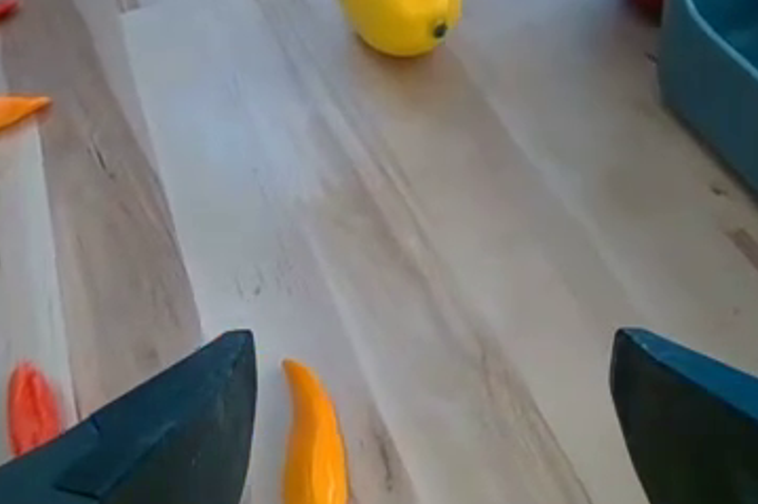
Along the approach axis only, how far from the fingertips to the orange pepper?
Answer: About 6.0 centimetres.
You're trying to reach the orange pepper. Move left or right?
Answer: Going by the photo, left.
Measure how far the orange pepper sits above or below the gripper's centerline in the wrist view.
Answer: Move 7.0 centimetres down.
